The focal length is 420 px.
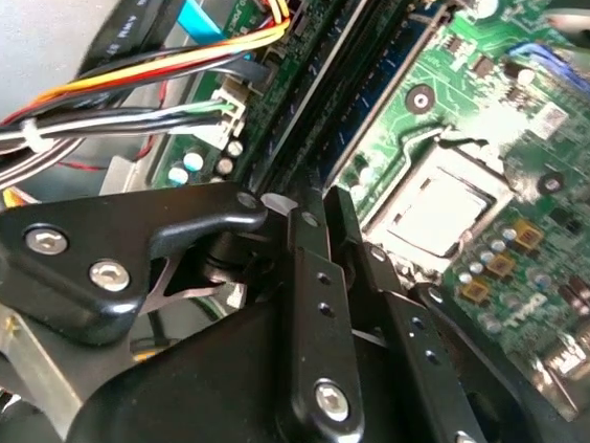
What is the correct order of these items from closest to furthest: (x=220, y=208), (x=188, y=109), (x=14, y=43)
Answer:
(x=220, y=208) < (x=188, y=109) < (x=14, y=43)

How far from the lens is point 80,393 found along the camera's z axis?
0.062 metres

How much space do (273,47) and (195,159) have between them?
0.054 m

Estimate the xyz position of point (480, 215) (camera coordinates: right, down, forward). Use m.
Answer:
(0.084, -0.003, 0.189)

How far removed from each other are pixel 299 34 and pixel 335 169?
0.164ft

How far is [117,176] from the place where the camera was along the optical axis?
0.614ft

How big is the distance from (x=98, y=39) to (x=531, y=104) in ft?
0.524

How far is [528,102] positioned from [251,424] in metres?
0.166

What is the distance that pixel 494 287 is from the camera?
0.710ft

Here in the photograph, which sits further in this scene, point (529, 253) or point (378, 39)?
point (529, 253)

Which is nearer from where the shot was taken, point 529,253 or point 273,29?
point 273,29

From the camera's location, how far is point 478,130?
17.4cm

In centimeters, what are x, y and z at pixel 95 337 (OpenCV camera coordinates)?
(-3.4, 2.0, 6.9)

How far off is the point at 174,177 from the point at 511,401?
0.141 meters

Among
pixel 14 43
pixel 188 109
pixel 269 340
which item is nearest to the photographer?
pixel 269 340

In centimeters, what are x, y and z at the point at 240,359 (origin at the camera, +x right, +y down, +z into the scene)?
(-1.0, 2.5, 7.3)

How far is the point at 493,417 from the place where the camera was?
3.66 inches

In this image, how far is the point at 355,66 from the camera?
153 millimetres

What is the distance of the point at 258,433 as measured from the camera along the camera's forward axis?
0.205 ft

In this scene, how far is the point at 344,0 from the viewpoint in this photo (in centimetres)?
14.2

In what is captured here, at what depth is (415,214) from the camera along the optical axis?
0.616ft
